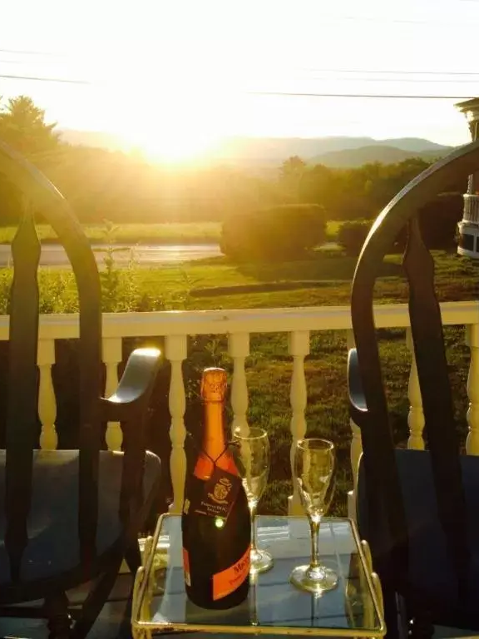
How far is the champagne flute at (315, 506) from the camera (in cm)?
127.3
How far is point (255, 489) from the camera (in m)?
1.29
